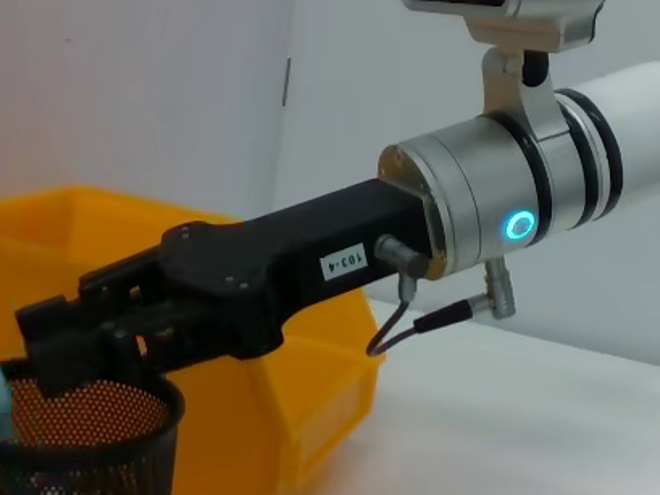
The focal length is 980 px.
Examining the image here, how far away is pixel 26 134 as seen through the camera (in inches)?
22.80

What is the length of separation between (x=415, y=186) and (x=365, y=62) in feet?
1.675

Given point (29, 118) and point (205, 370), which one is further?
point (29, 118)

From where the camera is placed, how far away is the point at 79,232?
618 millimetres

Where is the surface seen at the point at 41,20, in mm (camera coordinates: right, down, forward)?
(-162, -129, 568)

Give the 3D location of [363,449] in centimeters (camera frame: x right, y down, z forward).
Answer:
(2.0, 12.0, 58.8)

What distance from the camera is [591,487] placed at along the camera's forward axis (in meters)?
0.575

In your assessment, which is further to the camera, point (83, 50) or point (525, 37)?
point (83, 50)

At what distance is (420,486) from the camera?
0.549m

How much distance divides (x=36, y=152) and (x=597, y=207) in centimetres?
34.5

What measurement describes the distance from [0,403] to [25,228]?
0.847ft

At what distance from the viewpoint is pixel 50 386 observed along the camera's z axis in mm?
368

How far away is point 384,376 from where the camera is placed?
27.88 inches

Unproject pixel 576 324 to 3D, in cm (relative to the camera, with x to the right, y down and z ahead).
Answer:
(21.3, 6.7, 84.1)

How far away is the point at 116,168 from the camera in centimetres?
67.2

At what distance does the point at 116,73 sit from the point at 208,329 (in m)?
0.335

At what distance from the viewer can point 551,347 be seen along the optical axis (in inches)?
32.23

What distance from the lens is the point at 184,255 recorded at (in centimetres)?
36.7

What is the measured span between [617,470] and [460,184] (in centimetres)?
31.0

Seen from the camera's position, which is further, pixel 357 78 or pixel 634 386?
pixel 357 78

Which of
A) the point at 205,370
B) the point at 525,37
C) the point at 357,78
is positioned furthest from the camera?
the point at 357,78

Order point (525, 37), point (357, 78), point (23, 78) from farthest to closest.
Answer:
point (357, 78)
point (23, 78)
point (525, 37)

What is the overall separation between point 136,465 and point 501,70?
0.195 meters
